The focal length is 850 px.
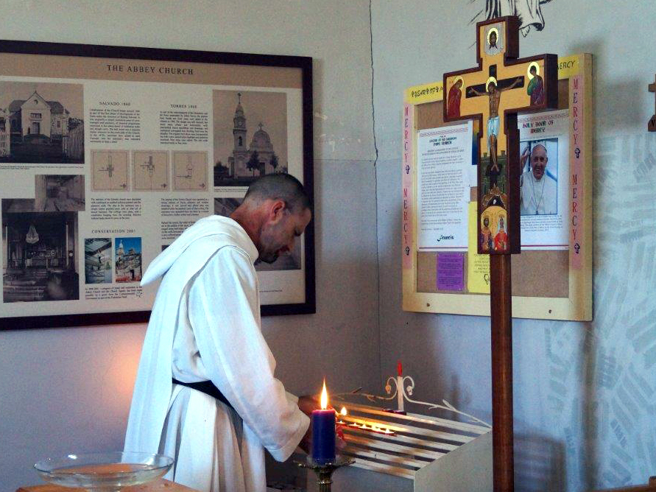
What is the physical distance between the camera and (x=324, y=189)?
371 centimetres

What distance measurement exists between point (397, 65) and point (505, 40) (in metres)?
1.13

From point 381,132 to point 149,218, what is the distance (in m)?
1.08

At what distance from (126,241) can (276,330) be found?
74 cm

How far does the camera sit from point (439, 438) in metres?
2.88

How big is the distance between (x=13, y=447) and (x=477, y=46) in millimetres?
2190

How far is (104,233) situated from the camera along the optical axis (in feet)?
10.8

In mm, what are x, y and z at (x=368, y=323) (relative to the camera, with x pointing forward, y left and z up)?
(3823, -181, -348)

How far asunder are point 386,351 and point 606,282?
1.27 metres

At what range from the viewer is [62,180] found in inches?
127

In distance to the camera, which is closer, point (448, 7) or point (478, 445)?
point (478, 445)

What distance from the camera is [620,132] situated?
8.86 feet

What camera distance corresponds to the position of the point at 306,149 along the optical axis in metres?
3.63

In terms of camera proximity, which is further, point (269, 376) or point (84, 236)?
point (84, 236)

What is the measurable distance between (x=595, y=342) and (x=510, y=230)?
53 cm

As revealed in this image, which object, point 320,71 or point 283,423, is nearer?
point 283,423

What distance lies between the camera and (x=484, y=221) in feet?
8.65

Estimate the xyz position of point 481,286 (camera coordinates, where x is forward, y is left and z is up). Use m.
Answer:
(3.22, -0.58, -0.15)

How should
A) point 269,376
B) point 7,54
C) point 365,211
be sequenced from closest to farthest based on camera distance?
point 269,376 < point 7,54 < point 365,211

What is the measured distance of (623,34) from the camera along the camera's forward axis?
106 inches

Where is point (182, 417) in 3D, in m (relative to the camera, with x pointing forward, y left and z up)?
(2.79, 0.47, -0.56)

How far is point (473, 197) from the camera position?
10.7ft

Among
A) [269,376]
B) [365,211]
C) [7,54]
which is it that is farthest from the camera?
[365,211]
